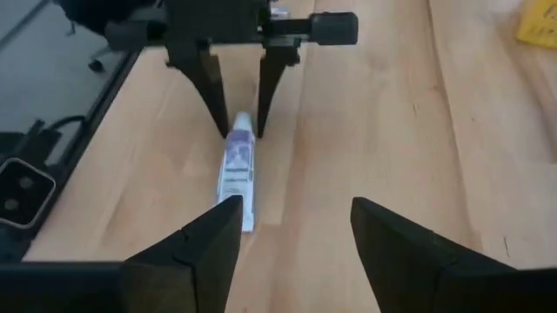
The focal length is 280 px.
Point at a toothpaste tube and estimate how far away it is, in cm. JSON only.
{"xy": [237, 175], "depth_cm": 22.4}
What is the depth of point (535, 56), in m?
0.282
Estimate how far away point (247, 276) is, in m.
0.198
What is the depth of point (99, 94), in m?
0.300
